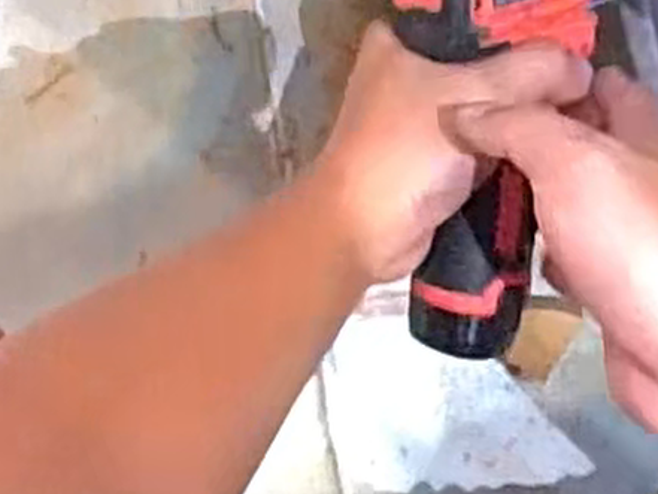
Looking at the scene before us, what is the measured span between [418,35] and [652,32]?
27.0 centimetres

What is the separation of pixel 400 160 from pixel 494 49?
6.1 centimetres

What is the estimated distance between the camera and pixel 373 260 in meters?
0.45

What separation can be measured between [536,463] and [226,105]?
0.32m

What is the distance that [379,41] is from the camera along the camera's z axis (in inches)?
19.44

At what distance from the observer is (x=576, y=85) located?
48.1 centimetres

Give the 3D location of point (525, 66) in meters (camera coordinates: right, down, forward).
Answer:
(0.076, -0.070, 0.468)

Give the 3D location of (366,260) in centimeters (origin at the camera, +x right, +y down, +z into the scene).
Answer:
(1.4, 0.5, 44.8)

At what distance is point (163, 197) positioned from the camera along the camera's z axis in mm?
773

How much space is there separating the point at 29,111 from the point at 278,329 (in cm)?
40.4

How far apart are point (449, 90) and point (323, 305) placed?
0.10 m

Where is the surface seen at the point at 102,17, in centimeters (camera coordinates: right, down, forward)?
(-15.3, -15.6, 77.0)

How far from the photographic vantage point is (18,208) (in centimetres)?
74.4

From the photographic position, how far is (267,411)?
0.41m

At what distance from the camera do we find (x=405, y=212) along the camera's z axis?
0.46 metres

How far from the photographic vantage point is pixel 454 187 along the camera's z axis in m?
0.46

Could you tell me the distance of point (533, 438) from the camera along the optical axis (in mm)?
805

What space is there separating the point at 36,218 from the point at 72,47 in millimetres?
119
